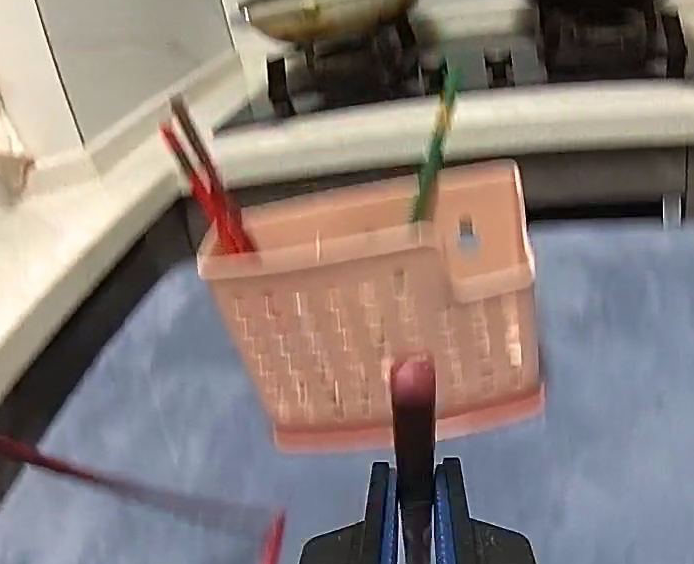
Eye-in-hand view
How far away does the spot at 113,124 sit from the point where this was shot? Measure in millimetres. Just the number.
931
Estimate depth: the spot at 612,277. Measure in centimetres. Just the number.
47.9
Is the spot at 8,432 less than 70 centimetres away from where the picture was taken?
yes
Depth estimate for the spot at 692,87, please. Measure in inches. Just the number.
27.1
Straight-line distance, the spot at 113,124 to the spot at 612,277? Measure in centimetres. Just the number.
79.0
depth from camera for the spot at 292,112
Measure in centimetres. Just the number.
90.0
